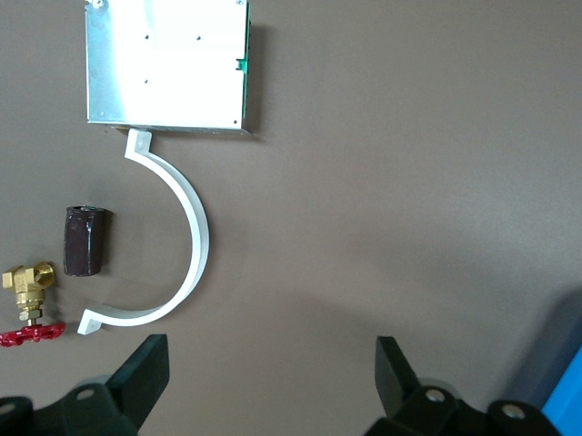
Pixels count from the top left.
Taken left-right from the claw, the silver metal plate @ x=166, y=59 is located 8.9 centimetres to the left.
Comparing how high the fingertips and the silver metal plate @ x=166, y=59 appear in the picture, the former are lower.
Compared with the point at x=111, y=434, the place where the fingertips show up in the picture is higher.
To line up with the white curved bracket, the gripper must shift left.
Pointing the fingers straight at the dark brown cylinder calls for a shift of 17.6 centimetres to the left and 5.0 centimetres up.
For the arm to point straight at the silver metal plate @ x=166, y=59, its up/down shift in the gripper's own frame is 17.9 centimetres up.
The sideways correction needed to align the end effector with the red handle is 22.2 centimetres to the left.
